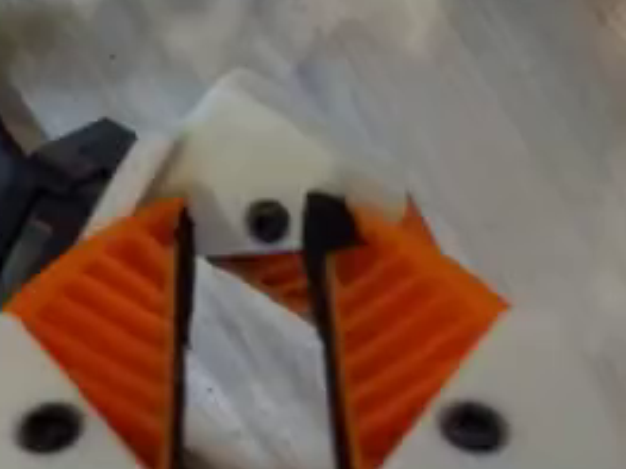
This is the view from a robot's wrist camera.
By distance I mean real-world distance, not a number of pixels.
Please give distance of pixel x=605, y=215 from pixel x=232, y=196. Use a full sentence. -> The distance separating pixel x=605, y=215 and pixel x=232, y=196 is roughly 23.6 centimetres.
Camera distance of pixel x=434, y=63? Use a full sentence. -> From where the picture was taken, pixel x=434, y=63 is about 36.4 centimetres away.
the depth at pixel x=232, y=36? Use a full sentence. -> Along the camera's viewing axis, pixel x=232, y=36 is 37.2 centimetres out.
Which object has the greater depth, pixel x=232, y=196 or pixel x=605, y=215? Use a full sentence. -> In terms of distance to the camera, between pixel x=232, y=196 and pixel x=605, y=215 the larger belongs to pixel x=605, y=215.
